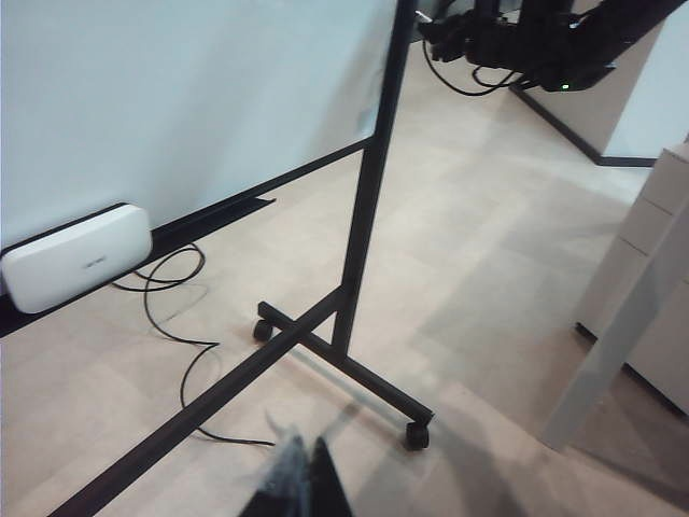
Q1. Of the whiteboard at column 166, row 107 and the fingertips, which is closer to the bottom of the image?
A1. The fingertips are nearer the bottom of the image than the whiteboard at column 166, row 107.

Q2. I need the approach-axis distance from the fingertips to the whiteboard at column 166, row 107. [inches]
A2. The remaining forward travel before the fingers are even with the whiteboard at column 166, row 107 is 16.2 in.

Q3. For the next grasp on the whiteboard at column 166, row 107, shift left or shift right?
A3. The whiteboard at column 166, row 107 lies to the gripper's left.

